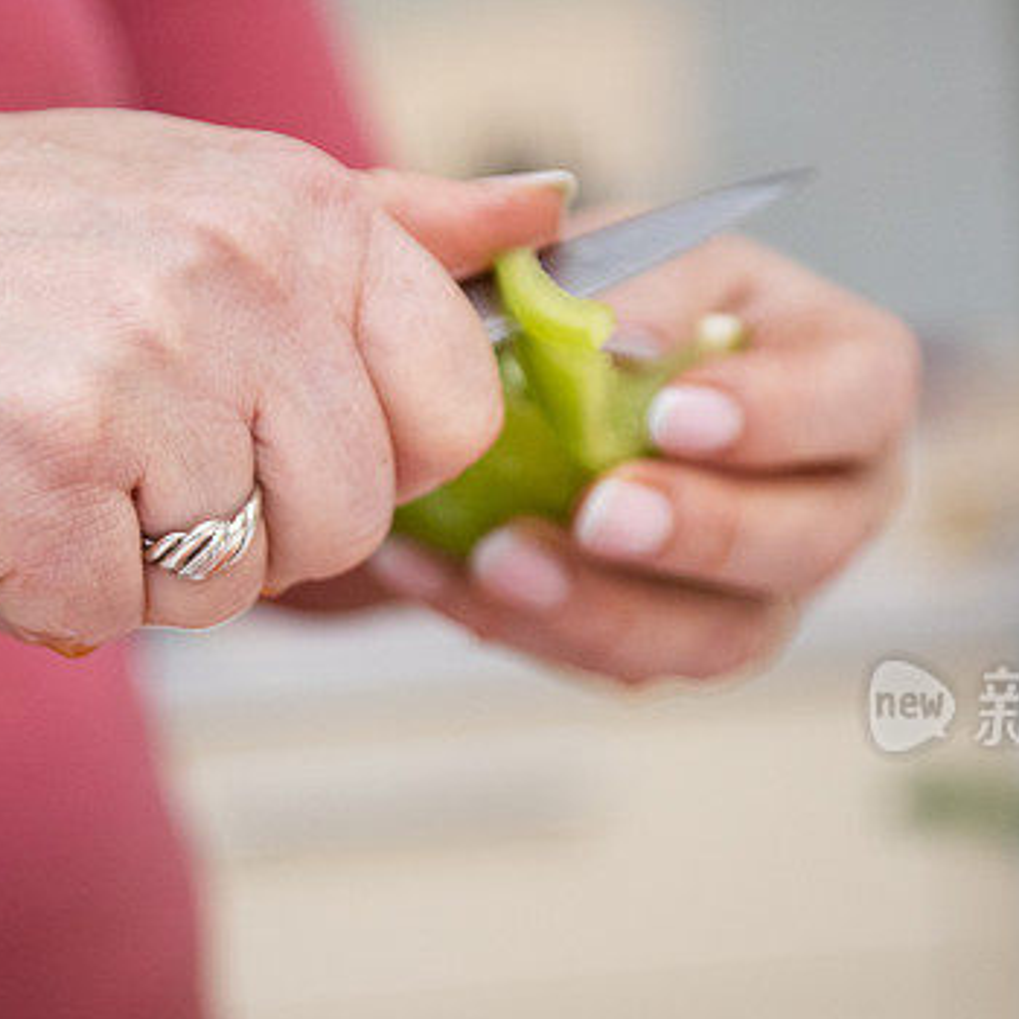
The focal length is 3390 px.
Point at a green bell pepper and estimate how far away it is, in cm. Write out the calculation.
Position in the image: (545, 414)
Edges: (458, 557), (609, 310)
Apparent span = √((609 − 458)² + (557 − 310)²) = 289 px
Physical span ≈ 5.1 cm
Depth = focal length × physical span / apparent span = 3390 × 5.1 / 289 = 59.8 cm
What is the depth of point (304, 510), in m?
0.52
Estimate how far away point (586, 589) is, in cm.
64.9
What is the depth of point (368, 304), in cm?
51.5
